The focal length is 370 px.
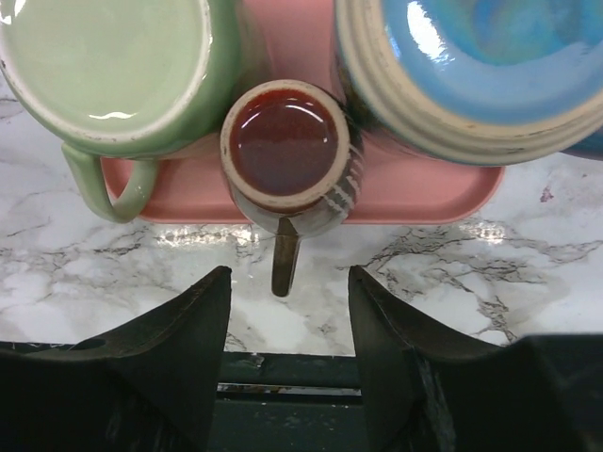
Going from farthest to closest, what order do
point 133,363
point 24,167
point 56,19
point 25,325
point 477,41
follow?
point 25,325
point 24,167
point 56,19
point 477,41
point 133,363

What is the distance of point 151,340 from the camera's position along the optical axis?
79 mm

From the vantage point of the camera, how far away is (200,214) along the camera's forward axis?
21.6cm

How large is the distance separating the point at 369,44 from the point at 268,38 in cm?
12.4

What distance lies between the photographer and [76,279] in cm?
23.4

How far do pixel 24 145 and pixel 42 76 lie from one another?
0.12 metres

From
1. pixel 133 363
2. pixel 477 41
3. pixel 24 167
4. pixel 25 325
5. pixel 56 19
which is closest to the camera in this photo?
pixel 133 363

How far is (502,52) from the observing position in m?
0.09

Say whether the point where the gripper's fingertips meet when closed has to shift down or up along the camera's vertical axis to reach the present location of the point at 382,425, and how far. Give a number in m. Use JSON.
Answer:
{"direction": "down", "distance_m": 0.028}

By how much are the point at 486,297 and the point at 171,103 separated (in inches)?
8.12

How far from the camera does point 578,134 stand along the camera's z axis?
9.3 cm

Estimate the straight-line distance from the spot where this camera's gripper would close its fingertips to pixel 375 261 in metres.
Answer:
0.09

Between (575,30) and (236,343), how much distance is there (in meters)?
0.22

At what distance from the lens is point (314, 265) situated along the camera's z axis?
0.23m

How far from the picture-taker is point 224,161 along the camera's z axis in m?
0.12

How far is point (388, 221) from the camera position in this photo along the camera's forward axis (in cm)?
20.7

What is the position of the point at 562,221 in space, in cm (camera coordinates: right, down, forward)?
(15.0, -0.4, 21.3)

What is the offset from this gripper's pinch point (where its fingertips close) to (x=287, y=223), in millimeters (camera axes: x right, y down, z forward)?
(0, -21, -21)

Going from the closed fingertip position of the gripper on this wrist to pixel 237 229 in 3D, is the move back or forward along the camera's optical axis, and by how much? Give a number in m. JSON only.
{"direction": "forward", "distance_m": 0.073}

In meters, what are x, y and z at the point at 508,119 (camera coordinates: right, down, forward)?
(0.050, -0.027, 0.090)

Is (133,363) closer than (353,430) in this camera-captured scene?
Yes

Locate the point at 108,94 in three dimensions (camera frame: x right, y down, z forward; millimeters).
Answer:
(-63, -43, 118)

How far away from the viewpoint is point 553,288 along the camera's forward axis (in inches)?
8.78

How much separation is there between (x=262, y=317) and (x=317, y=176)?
14.3 cm

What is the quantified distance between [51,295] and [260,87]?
0.21 meters

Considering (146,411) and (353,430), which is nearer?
(146,411)

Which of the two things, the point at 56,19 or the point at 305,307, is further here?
the point at 305,307
